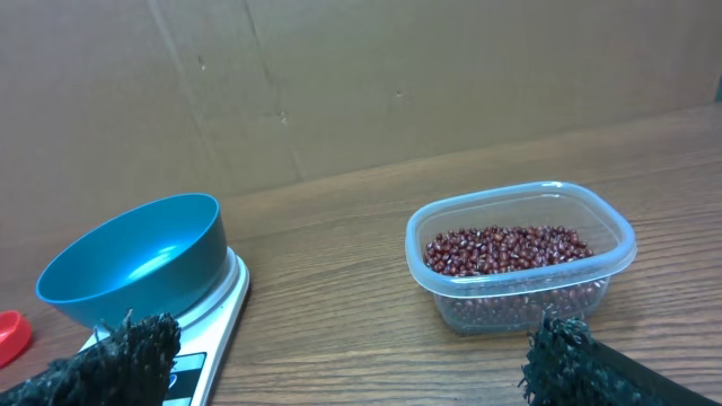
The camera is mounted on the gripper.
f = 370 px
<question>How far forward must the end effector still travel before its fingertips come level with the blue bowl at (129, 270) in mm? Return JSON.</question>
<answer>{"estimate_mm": 268}</answer>
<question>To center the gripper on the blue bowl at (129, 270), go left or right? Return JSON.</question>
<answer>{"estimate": "left"}</answer>
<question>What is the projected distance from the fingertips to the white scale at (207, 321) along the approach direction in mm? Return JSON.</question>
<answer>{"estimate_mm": 193}</answer>
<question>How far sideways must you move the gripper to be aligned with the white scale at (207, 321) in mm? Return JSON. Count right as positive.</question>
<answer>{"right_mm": -144}</answer>
